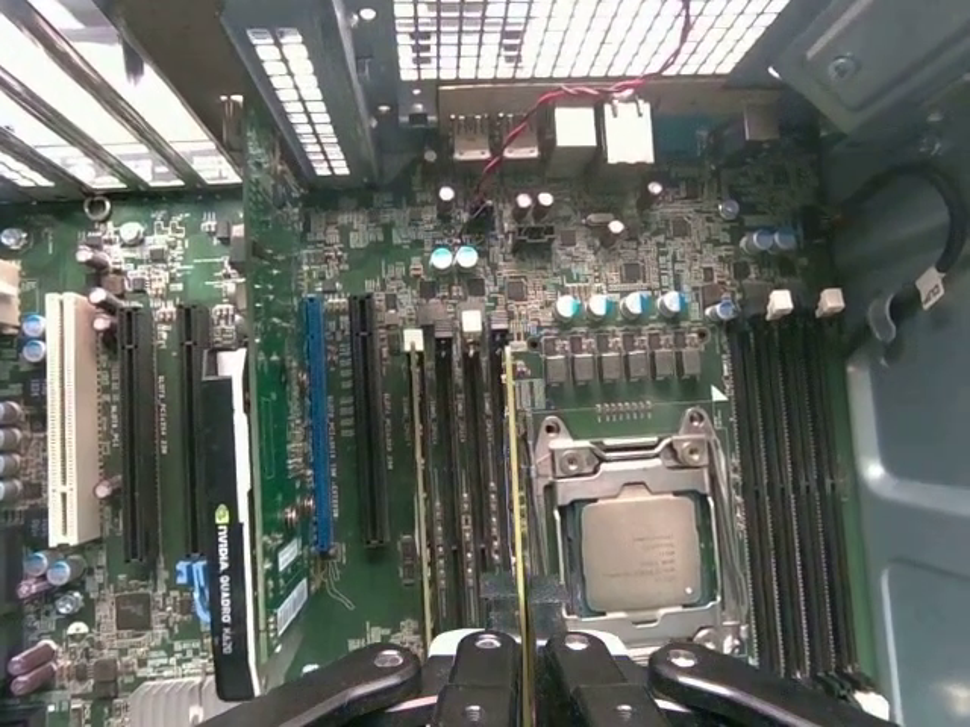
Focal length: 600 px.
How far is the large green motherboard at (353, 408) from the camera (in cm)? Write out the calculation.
Physical span ≈ 30.4 cm
Opposite edges: (29, 435), (838, 370)
Apparent span = √((838 − 29)² + (435 − 370)²) = 812 px
Distance = focal length × physical span / apparent span = 600 × 30.4 / 812 = 22.5 cm
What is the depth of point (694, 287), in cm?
23.5
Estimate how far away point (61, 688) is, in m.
0.207
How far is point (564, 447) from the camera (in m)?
0.223
